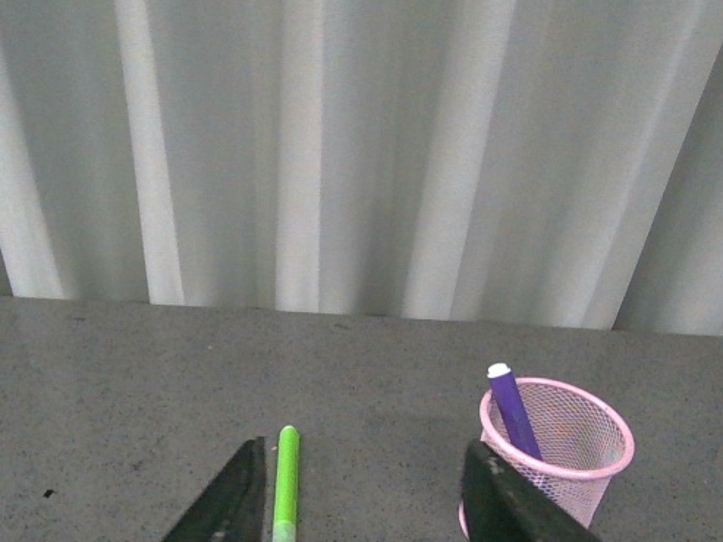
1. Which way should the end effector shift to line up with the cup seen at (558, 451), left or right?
Right, no doubt.
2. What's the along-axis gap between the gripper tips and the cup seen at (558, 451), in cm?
The cup seen at (558, 451) is 23.9 centimeters ahead.
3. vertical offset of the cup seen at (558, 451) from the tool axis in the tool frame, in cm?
Move the gripper 20.5 centimeters down.
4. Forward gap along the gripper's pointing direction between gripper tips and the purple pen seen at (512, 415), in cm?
The purple pen seen at (512, 415): 21.7 centimeters.
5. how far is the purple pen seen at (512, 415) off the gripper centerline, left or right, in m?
I'd say 0.122 meters to the right.
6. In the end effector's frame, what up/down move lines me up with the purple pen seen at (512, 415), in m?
Move 0.155 meters down.
